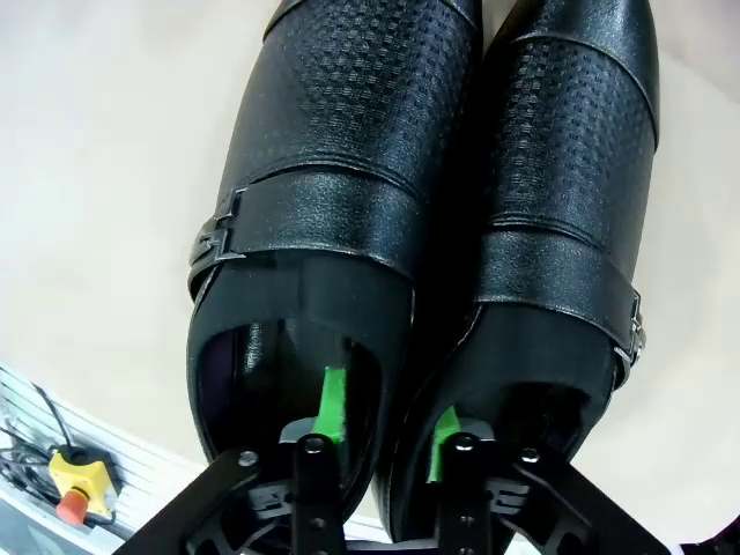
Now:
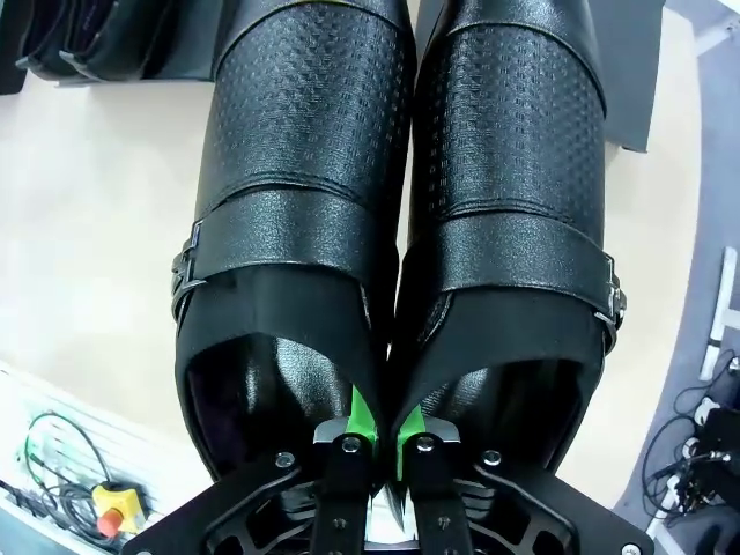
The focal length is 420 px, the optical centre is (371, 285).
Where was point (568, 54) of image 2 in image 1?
moved
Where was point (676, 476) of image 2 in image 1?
hidden
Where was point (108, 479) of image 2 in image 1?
[67, 441]
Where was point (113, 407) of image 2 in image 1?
[60, 390]
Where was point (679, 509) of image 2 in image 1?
hidden
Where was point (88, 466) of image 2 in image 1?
[43, 421]
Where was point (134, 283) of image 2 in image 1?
[88, 180]
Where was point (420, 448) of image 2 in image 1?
on the gripper
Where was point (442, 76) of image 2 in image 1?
moved
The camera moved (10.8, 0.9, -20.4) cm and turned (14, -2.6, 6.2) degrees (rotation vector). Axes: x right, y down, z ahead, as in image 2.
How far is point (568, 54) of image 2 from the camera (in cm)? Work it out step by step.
Same point in image 1: it moved, so can't triangulate
Depth: about 12.1 cm
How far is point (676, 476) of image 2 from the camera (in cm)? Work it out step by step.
Same point in image 1: hidden, so can't triangulate
Depth: about 109.8 cm
